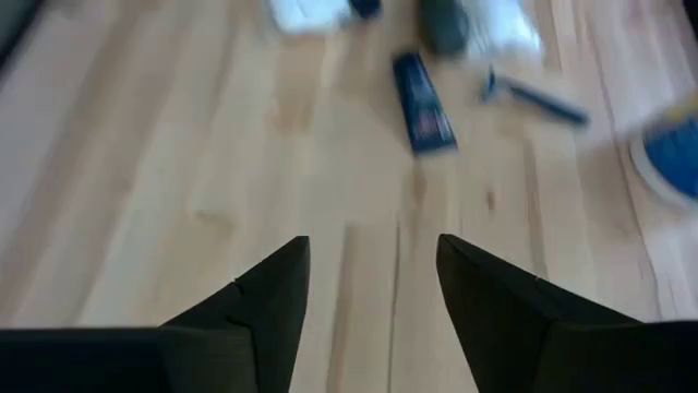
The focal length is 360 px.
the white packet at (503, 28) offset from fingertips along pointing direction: 320 mm.
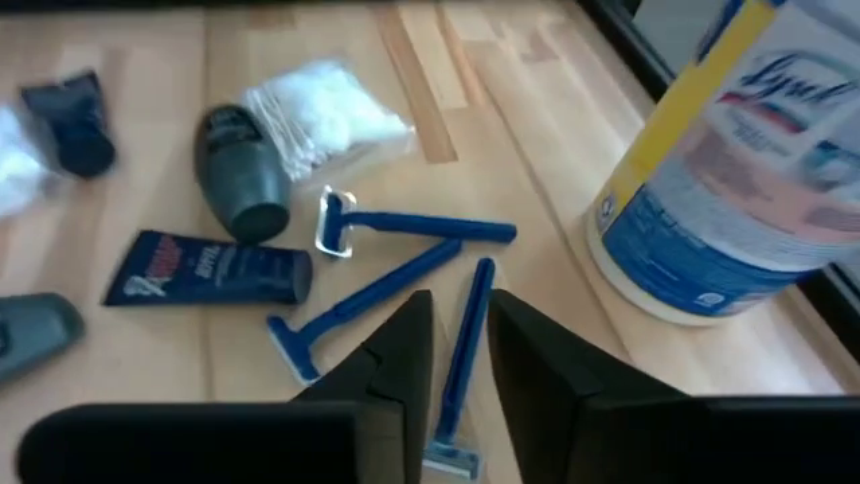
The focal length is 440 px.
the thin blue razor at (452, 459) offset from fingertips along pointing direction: 49 mm.
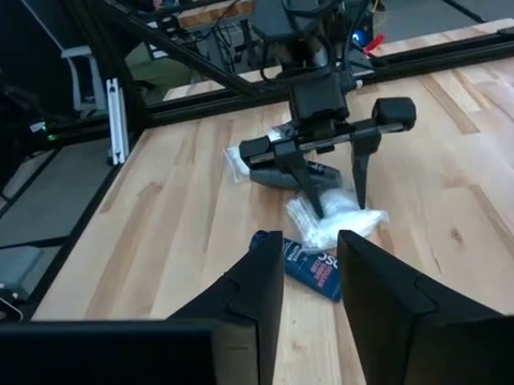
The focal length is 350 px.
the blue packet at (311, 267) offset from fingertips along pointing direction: 182 mm.
